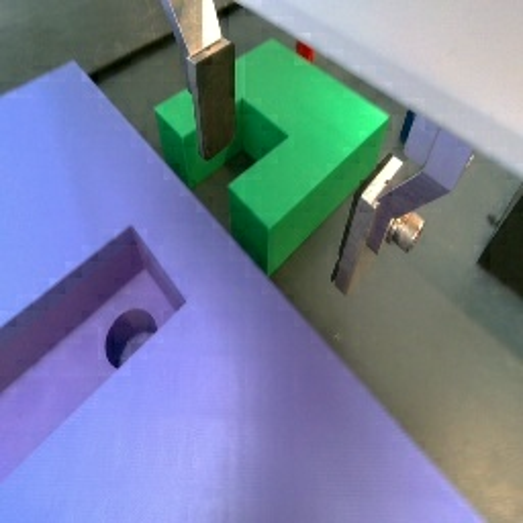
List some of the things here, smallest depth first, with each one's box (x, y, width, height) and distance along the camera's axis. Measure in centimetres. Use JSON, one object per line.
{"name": "purple plastic block", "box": [0, 63, 480, 460], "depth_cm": 8.6}
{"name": "green U-shaped block", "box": [155, 41, 233, 233], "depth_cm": 17.7}
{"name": "red object", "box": [296, 41, 19, 20], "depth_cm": 26.6}

